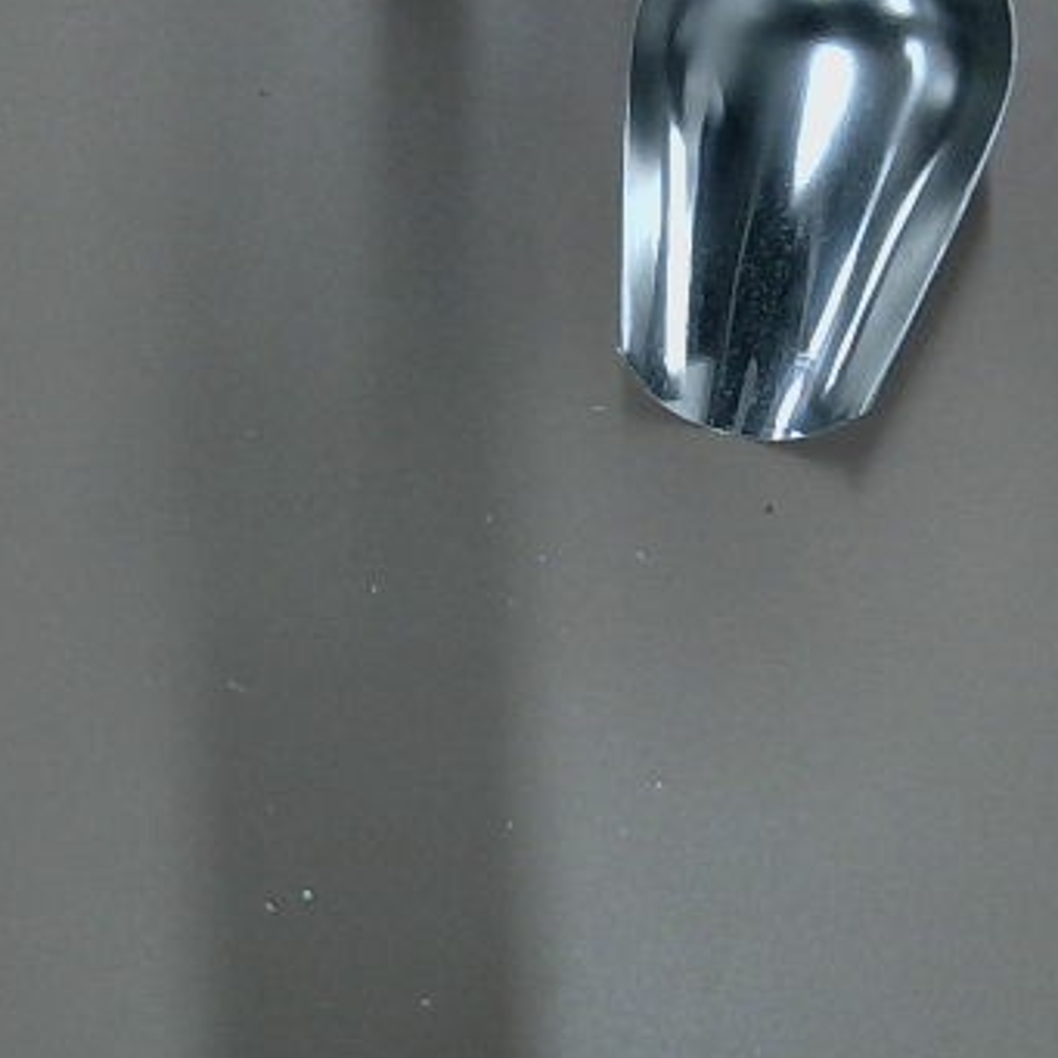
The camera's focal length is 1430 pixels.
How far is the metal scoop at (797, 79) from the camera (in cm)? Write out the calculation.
Real size: about 9.6 cm
Opposite edges: (632, 74), (1007, 87)
Size in pixels = sqrt((1007 - 632)^2 + (87 - 74)^2) = 375 px
Depth = focal length * real size / size in pixels = 1430 * 9.6 / 375 = 36.6 cm
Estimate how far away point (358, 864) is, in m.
0.40
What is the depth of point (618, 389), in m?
0.40
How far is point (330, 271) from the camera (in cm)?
40.7
